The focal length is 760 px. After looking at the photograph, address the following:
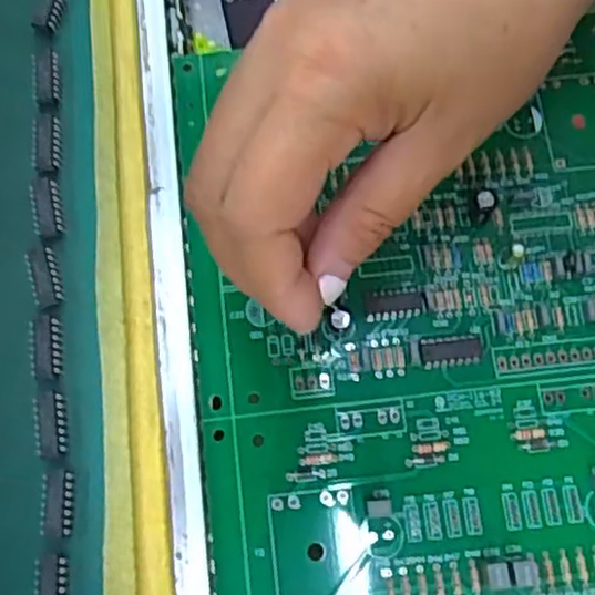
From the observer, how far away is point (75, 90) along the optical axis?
10.05 inches

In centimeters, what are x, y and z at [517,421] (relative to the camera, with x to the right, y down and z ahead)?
(7.0, 3.9, 24.1)

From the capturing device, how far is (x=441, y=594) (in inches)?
9.02

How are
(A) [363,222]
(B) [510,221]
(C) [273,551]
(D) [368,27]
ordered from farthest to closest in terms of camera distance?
(B) [510,221], (C) [273,551], (A) [363,222], (D) [368,27]

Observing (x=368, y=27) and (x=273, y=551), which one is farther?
(x=273, y=551)

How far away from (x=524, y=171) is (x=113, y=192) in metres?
0.140

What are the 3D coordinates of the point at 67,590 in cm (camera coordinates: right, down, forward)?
(-6.5, 8.3, 21.7)

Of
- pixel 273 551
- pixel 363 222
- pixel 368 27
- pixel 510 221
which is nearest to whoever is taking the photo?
pixel 368 27

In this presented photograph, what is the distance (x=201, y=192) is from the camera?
196 mm

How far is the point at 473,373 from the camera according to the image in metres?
0.246

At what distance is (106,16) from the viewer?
0.268m

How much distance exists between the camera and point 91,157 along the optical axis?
0.252m

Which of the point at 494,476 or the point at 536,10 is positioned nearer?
the point at 536,10

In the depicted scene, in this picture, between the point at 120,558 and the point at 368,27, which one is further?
the point at 120,558

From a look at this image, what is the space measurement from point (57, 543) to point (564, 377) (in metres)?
0.163

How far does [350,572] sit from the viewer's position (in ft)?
0.761

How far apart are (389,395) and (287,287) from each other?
71mm

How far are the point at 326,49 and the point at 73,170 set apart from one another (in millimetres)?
113

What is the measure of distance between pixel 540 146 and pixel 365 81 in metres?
0.118

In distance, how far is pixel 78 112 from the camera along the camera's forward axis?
25.4cm

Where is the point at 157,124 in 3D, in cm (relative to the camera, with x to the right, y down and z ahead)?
(-4.9, -6.1, 26.5)

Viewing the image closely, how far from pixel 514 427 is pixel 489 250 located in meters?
0.059

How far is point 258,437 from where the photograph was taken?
242 mm
